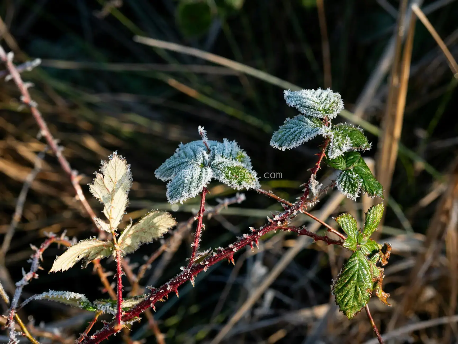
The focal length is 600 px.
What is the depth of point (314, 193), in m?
0.41
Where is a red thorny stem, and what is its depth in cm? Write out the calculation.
Pixel: (118, 290)
Edges: (117, 248), (118, 330)
Size in pixels = √((118 - 117)² + (330 - 248)²) = 82 px
True size ≈ 5.5 cm
Distance = focal length × true size / size in pixels = 600 × 5.5 / 82 = 40.2 cm
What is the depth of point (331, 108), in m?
0.42
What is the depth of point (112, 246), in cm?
41.9
